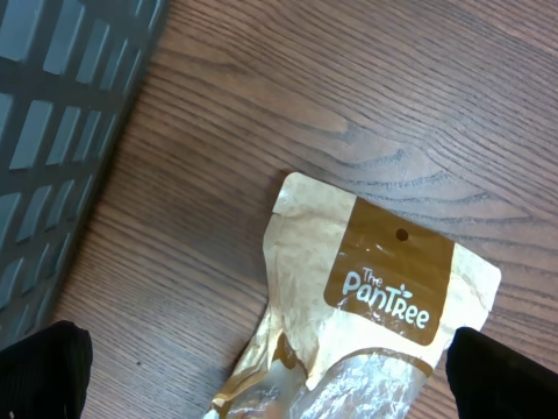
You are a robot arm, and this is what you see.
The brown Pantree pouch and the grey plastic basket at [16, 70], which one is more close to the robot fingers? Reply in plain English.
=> That's the grey plastic basket.
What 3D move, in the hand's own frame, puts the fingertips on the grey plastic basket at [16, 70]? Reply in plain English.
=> The gripper should go 73 mm to the left, 61 mm up and 46 mm forward.
